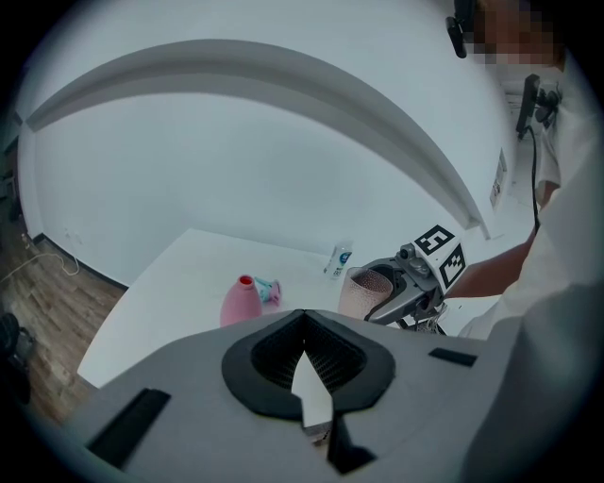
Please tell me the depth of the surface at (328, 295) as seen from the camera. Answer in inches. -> around 18.6 in
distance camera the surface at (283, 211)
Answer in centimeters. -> around 64.4 cm
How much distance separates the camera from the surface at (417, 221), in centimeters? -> around 81.3 cm
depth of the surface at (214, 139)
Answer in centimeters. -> around 45.4 cm
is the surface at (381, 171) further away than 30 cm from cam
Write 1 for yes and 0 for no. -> 1
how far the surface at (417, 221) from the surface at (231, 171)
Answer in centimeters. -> around 112.2 cm
